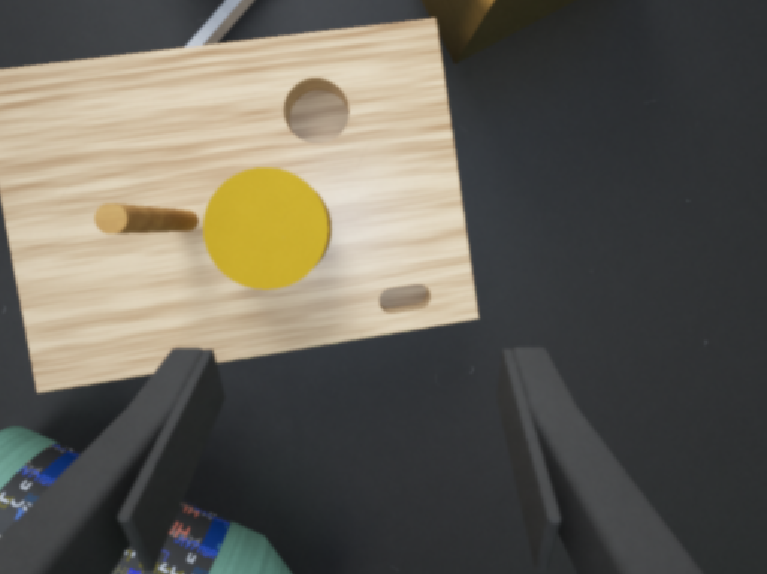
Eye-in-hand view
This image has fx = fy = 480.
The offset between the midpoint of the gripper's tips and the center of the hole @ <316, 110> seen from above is 73 mm.
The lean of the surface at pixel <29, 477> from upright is 22°.
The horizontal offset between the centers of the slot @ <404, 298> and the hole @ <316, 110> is 70 mm.
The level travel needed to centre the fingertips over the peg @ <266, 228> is 41 mm.
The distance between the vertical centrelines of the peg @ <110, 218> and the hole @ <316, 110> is 56 mm.
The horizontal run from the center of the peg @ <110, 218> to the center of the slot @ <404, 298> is 77 mm.
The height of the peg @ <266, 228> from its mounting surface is 25 mm.
